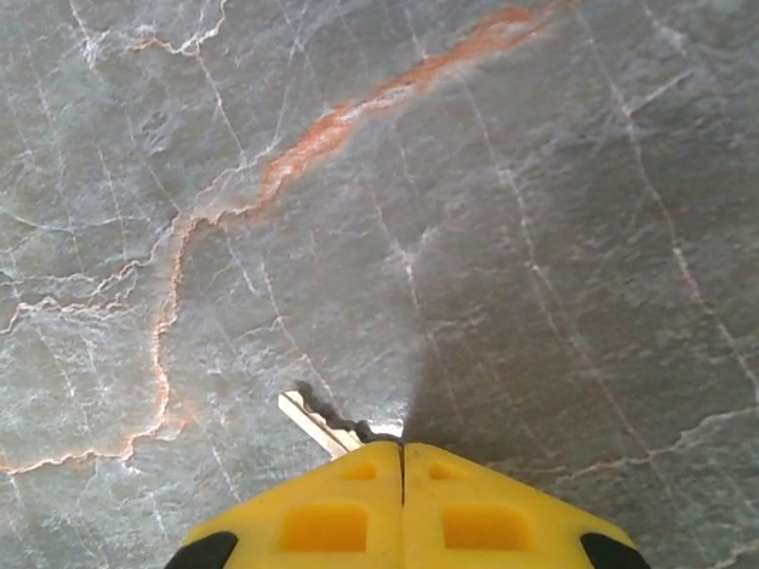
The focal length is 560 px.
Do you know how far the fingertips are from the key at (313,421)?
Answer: The gap is 2.1 cm.
